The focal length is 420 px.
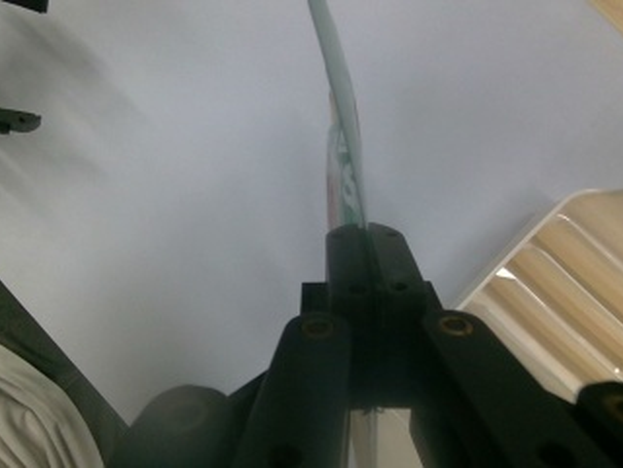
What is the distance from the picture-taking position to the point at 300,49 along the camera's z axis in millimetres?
342

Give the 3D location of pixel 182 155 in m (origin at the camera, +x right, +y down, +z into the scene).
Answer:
(-0.107, -0.066, 0.355)

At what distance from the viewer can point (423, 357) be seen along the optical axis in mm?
73

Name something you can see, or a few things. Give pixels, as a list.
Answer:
- pouch (345, 147)

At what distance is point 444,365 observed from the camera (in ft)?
0.204

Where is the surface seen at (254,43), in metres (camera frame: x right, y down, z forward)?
(-0.047, -0.156, 0.347)

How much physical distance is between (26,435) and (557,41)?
60.4cm

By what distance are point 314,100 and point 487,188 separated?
153 millimetres

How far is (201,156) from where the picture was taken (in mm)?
353

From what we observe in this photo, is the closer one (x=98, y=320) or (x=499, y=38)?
(x=499, y=38)

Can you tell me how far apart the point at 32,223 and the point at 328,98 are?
27.6 centimetres

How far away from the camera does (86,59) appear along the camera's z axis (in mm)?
367

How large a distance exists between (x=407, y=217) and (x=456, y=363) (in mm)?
277

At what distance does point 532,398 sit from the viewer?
54 millimetres

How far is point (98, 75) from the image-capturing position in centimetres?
36.5

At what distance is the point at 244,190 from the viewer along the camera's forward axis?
34.7 centimetres

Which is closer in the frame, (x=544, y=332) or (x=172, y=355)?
(x=544, y=332)

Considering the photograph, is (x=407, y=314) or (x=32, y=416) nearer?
(x=407, y=314)
